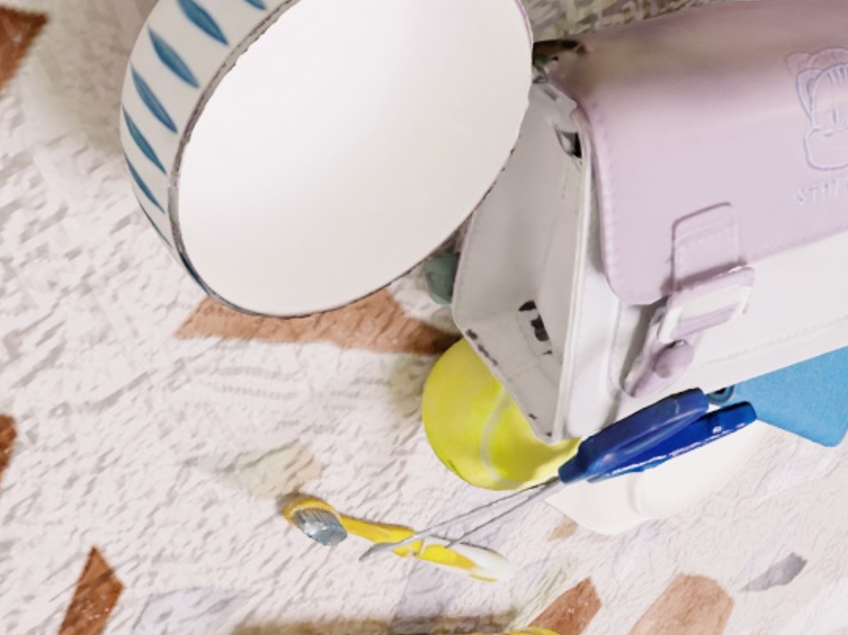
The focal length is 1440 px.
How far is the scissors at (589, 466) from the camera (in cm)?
53.6
